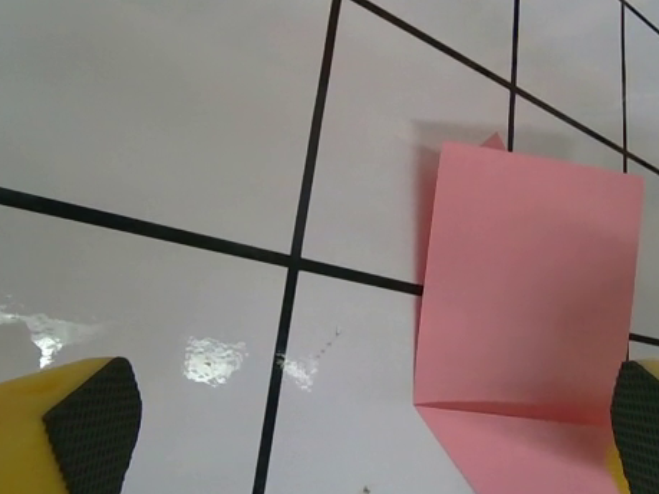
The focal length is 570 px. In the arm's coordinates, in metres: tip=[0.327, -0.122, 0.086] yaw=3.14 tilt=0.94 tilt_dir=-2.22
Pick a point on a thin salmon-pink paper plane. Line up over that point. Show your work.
Thin salmon-pink paper plane: at (534, 236)
Where the gripper would land: (190, 358)
Offset right in the picture ≈ 0.122 m
Offset up in the picture ≈ 0.041 m
Picture right, in the arm's axes = (cos(yaw), sin(yaw)) = (cos(3.14), sin(3.14)) = (-1.000, 0.002)
Picture up, in the arm's axes = (-sin(yaw), cos(yaw)) = (-0.002, -1.000)
Move = offset right × picture right + offset up × picture up = 0.122 × (-1.000, 0.002) + 0.041 × (-0.002, -1.000) = (-0.122, -0.041) m
Goal = tip + move = (0.327, -0.122) + (-0.122, -0.041) = (0.205, -0.163) m
Distance to move = √((-0.122)² + (-0.041)²) = 0.129 m
Lined up before moving (within 0.02 m)? 0.129 ≥ 0.02, so no
